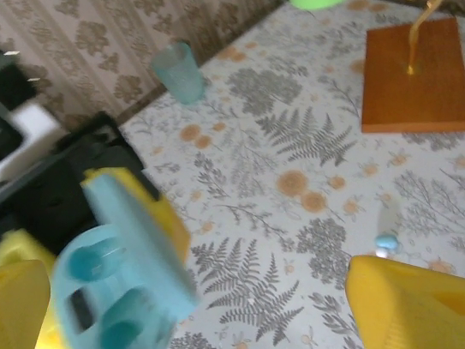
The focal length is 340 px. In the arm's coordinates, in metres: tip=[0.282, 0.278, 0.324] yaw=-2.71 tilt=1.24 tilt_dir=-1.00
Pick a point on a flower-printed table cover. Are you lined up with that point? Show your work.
Flower-printed table cover: pixel (268, 168)
Going straight down, the gripper lands: below the image
Offset right in the image ≈ -0.004 m
Offset up in the image ≈ 0.277 m
Image right, in the arm's axes = (cos(yaw), sin(yaw)) = (cos(-2.71), sin(-2.71)) = (-0.908, -0.418)
Image up, in the arm's axes = (-sin(yaw), cos(yaw)) = (0.418, -0.908)
Move = offset right · image right + offset up · image up = -0.004 · (-0.908, -0.418) + 0.277 · (0.418, -0.908) = (0.119, -0.250) m
Target = tip + move = (0.282, 0.278) + (0.119, -0.250) = (0.401, 0.028) m
Distance to move = √(0.119² + (-0.250)²) = 0.277 m
Lined up (within 0.02 m)? 0.277 ≥ 0.02, so no
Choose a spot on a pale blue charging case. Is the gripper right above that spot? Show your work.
Pale blue charging case: pixel (123, 291)
Going straight down, the gripper lands: below the image
Offset right in the image ≈ -0.037 m
Offset up in the image ≈ 0.010 m
Image right, in the arm's axes = (cos(yaw), sin(yaw)) = (cos(-2.71), sin(-2.71)) = (-0.908, -0.418)
Image up, in the arm's axes = (-sin(yaw), cos(yaw)) = (0.418, -0.908)
Move = offset right · image right + offset up · image up = -0.037 · (-0.908, -0.418) + 0.010 · (0.418, -0.908) = (0.038, 0.006) m
Target = tip + move = (0.282, 0.278) + (0.038, 0.006) = (0.320, 0.284) m
Distance to move = √(0.038² + 0.006²) = 0.038 m
Lined up (within 0.02 m)? 0.038 ≥ 0.02, so no
